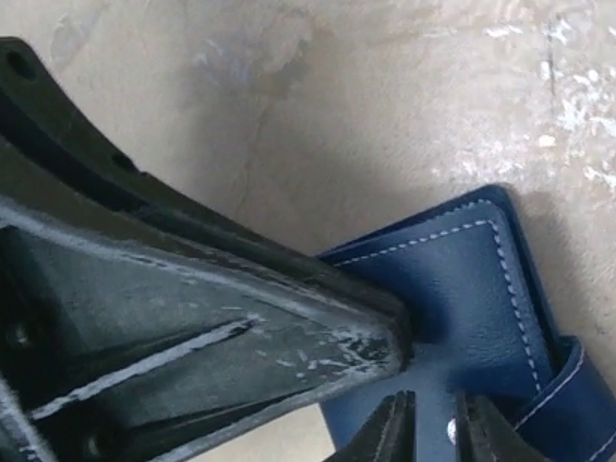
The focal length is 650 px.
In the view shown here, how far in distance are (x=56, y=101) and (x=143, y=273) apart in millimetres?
54

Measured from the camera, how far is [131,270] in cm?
14.9

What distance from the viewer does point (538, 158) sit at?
0.493ft

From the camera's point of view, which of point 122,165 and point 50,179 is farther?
point 122,165

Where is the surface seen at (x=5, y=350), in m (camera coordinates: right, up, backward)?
(-0.061, -0.025, -0.148)

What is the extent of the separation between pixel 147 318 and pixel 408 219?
0.07 metres

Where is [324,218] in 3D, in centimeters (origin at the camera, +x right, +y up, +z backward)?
(0.6, 0.4, -19.5)

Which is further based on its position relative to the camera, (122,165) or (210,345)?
(122,165)

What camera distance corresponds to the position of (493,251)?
14.4cm

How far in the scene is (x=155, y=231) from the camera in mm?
149

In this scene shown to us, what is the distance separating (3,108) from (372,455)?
11.6 centimetres

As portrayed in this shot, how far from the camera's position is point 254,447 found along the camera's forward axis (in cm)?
23.3

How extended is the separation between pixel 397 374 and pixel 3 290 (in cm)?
8.6

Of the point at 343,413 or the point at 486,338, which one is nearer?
the point at 486,338

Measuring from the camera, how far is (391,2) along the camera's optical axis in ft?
0.55

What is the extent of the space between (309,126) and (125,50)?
8.0 cm

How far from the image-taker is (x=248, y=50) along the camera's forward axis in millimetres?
202

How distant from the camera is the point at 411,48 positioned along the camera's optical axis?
0.17 m

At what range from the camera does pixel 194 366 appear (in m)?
0.15

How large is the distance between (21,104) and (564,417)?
0.14m

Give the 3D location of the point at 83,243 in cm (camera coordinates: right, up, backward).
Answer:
(-4.3, -0.3, -14.0)
